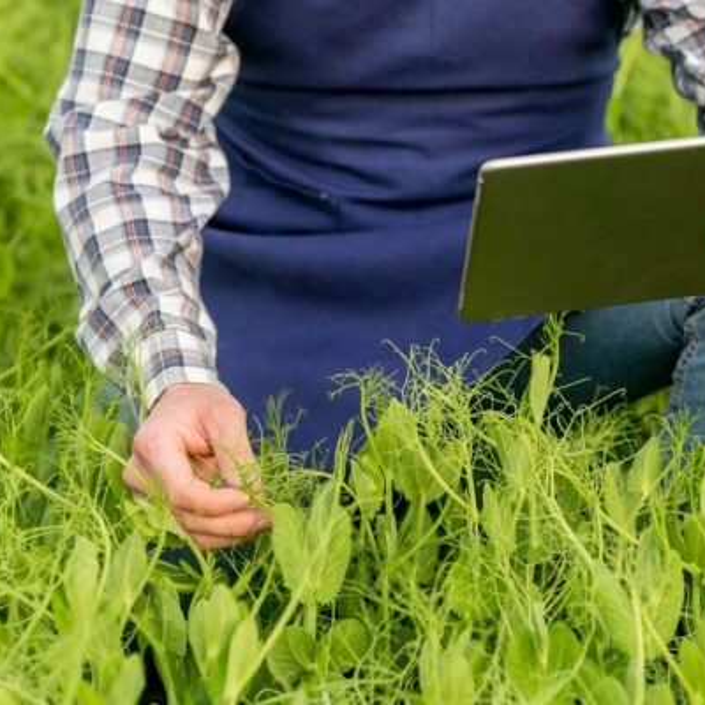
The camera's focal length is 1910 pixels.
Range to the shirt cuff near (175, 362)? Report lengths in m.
1.39 m
